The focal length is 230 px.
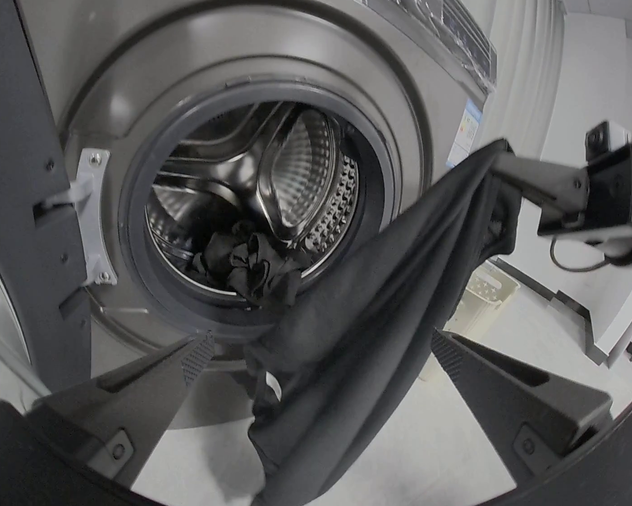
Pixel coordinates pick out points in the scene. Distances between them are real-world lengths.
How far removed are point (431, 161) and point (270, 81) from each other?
9.72 inches

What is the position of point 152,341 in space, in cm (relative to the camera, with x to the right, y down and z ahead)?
(-20.0, 11.5, 24.8)

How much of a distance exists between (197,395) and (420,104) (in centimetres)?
54.3

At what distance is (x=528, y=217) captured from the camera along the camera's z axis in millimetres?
1703

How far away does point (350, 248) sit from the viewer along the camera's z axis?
0.386 m

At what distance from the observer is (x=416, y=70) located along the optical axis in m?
0.203

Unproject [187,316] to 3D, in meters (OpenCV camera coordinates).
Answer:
(-0.153, 0.080, 0.257)

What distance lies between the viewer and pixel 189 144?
38.8 cm

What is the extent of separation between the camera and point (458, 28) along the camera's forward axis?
18.5 cm

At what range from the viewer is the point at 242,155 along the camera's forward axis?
444 millimetres

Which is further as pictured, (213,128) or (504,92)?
(504,92)

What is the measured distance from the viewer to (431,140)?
27.4cm

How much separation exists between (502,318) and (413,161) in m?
1.434

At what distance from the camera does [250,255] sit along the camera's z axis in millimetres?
410

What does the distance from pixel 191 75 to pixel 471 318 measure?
28.82 inches

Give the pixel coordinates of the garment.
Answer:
(371,296)

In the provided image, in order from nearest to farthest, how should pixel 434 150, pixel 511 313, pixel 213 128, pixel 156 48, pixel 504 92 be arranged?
pixel 156 48, pixel 434 150, pixel 213 128, pixel 504 92, pixel 511 313

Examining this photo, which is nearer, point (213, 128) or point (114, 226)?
point (114, 226)
